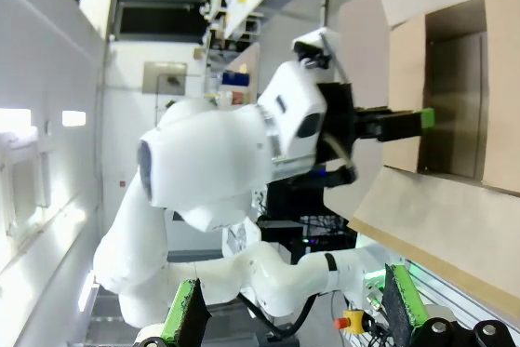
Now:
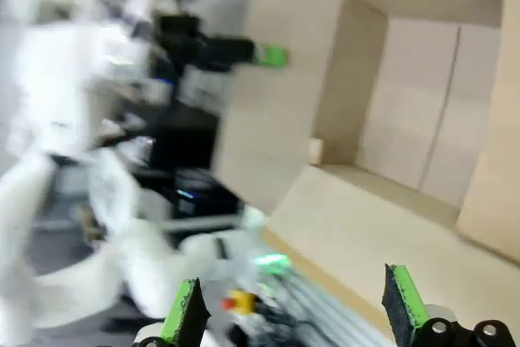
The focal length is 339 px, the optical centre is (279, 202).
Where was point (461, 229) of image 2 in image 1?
[490, 183]
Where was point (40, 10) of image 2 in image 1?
[156, 82]
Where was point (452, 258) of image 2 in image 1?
[488, 209]
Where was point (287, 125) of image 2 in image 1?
[377, 149]
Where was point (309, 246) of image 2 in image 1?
[385, 224]
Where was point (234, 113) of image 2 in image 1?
hidden
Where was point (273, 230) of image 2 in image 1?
[360, 219]
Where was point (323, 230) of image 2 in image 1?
[394, 210]
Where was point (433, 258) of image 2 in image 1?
[473, 212]
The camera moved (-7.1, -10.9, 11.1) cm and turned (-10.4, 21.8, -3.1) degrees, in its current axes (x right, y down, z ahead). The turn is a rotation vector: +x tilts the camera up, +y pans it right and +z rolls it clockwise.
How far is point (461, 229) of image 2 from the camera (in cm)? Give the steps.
Same point in image 1: (490, 183)
Lens distortion: too large to triangulate
Depth ≈ 29.9 cm
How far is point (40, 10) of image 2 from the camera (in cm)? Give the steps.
Same point in image 1: (156, 82)
Lens distortion: too large to triangulate
Depth ≈ 330.6 cm
